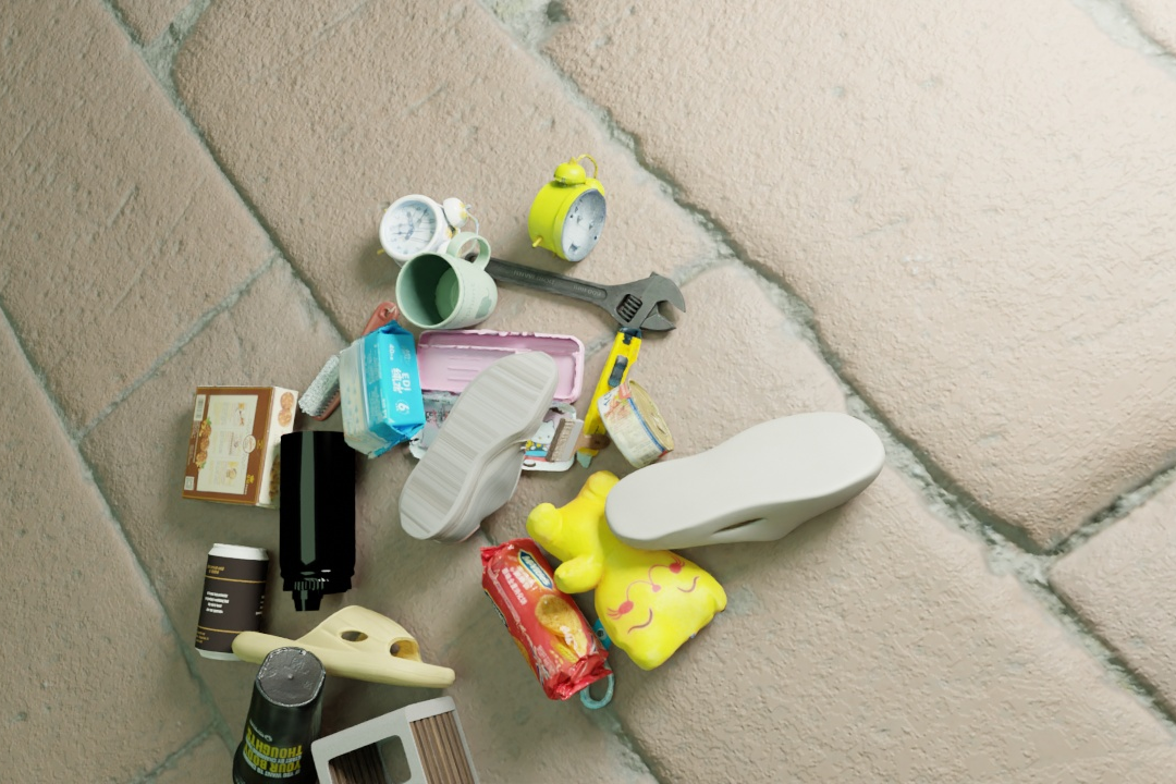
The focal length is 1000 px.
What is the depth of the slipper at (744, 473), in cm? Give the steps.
Opposite edges: (618, 536), (880, 438)
True span parallel to the image plane ≈ 27.2 cm
Span in the image = sqrt((880 - 618)^2 + (536 - 438)^2) = 280 px
Depth = focal length * true span / span in the image = 1000 * 27.2 / 280 = 97.1 cm
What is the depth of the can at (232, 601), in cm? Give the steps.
Opposite edges: (240, 545), (226, 660)
True span parallel to the image plane ≈ 13.7 cm
Span in the image = sqrt((240 - 226)^2 + (660 - 545)^2) = 116 px
Depth = focal length * true span / span in the image = 1000 * 13.7 / 116 = 118.1 cm
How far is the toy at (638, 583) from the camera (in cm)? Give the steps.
Opposite edges: (539, 504), (679, 649)
True span parallel to the image plane ≈ 20.1 cm
Span in the image = sqrt((679 - 539)^2 + (649 - 504)^2) = 202 px
Depth = focal length * true span / span in the image = 1000 * 20.1 / 202 = 99.5 cm
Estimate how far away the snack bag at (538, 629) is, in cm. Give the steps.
Opposite edges: (500, 543), (585, 689)
True span parallel to the image plane ≈ 17.3 cm
Span in the image = sqrt((585 - 500)^2 + (689 - 543)^2) = 169 px
Depth = focal length * true span / span in the image = 1000 * 17.3 / 169 = 102.4 cm
